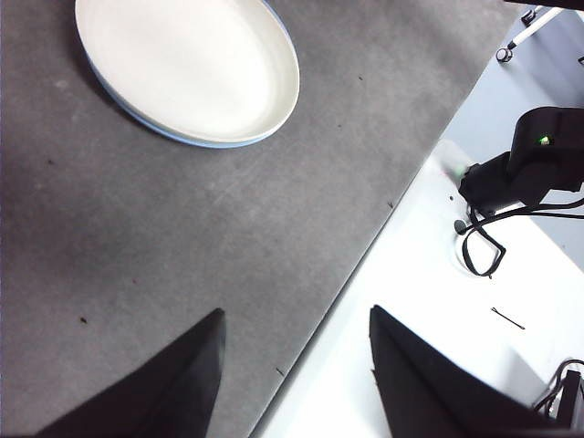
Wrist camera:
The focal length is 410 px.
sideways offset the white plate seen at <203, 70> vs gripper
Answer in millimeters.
93 mm to the left.
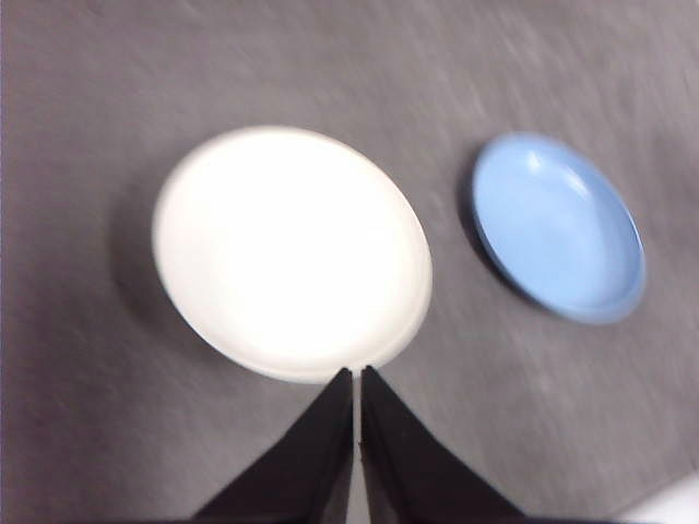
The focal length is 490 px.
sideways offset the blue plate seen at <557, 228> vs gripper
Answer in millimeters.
201 mm to the right.
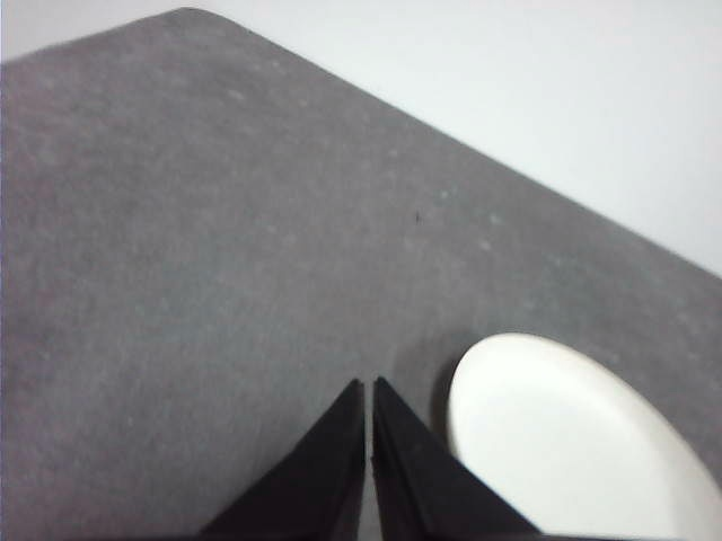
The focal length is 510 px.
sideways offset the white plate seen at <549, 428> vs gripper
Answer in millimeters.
118 mm to the right.
